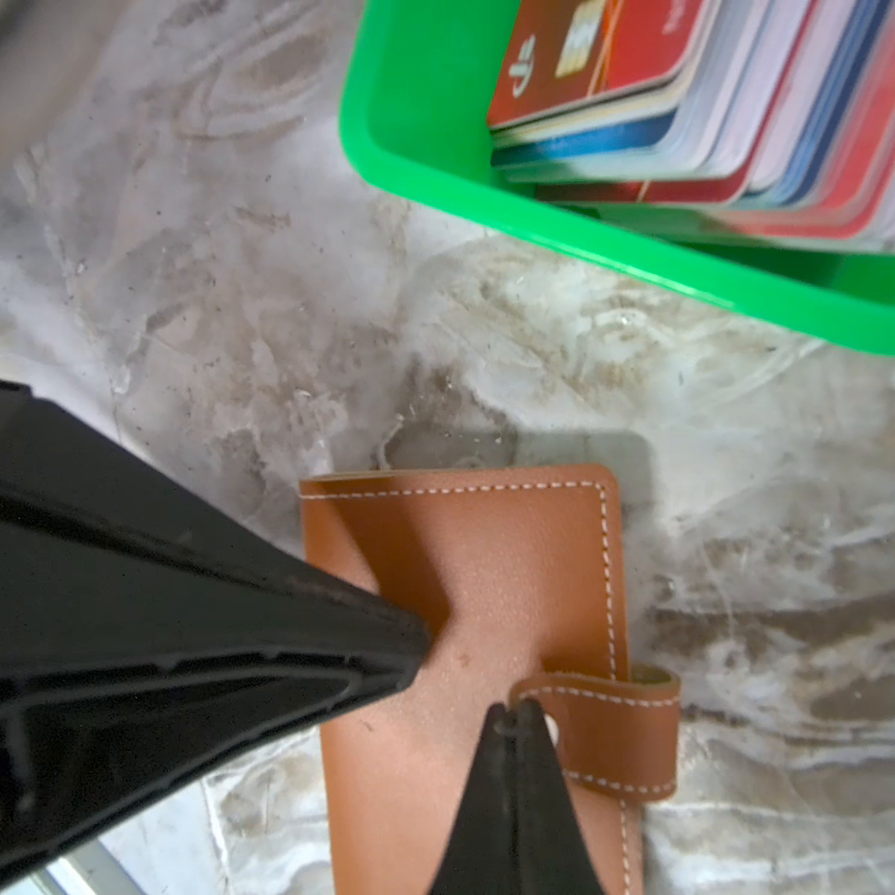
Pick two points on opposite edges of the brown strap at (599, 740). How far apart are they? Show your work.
Real size ≈ 2.2 cm
Opposite edges: (594, 676), (604, 794)
Size in pixels = √((604 - 594)² + (794 - 676)²) = 118 px
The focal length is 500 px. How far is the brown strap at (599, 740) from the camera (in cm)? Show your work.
Distance from the camera = focal length × real size / size in pixels = 500 × 2.2 / 118 = 9.3 cm
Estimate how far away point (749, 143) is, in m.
0.07
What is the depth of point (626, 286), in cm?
10.9
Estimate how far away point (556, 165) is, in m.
0.09
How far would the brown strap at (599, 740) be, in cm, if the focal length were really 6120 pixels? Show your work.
Distance from the camera = focal length × real size / size in pixels = 6120 × 2.2 / 118 = 114.1 cm
